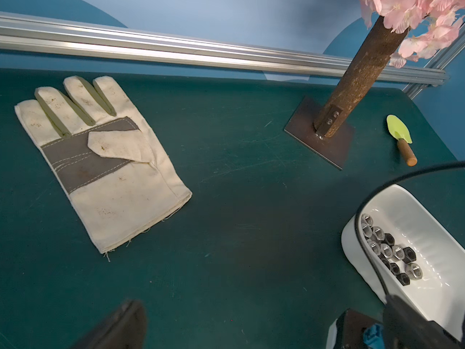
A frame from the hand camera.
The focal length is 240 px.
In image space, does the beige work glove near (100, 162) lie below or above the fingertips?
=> Above.
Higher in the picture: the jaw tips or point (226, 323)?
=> The jaw tips.
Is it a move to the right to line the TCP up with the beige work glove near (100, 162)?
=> No.
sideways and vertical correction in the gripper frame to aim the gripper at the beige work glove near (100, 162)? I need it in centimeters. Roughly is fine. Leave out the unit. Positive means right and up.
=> (-22, -6)
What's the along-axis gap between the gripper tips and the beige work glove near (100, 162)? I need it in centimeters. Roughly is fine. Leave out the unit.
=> 23
